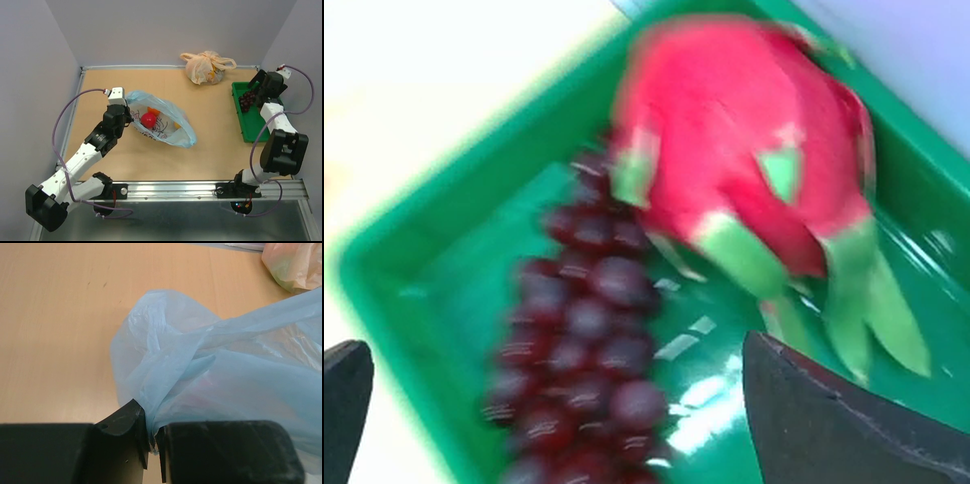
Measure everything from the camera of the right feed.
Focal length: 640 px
the green tray near (962, 224) fingertip range (cm) = 19.6
required lateral move for the dragon fruit near (738, 159) = right
approach-axis distance from the gripper tips to the dragon fruit near (738, 159) (cm) = 9.9
